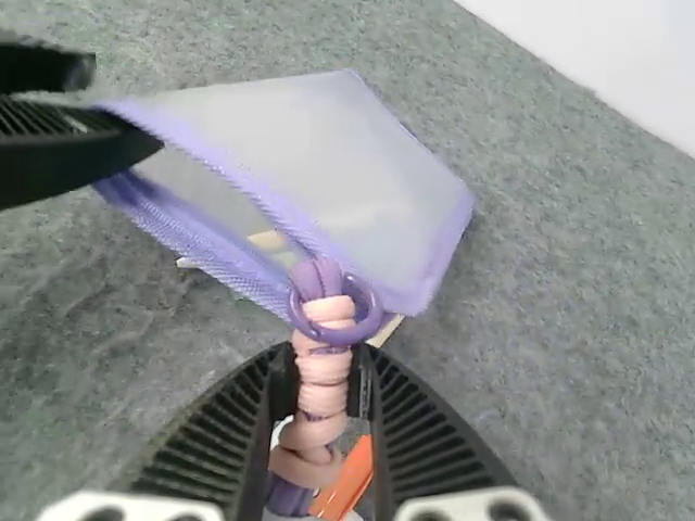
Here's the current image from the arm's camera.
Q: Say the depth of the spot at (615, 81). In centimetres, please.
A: About 42 cm.
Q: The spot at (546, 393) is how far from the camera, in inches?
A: About 11 in.
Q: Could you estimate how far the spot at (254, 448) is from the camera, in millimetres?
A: About 89 mm.
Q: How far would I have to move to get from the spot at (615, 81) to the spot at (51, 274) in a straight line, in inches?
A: About 17 in.
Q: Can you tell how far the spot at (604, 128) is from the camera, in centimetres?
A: About 41 cm.
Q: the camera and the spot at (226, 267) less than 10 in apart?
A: Yes.
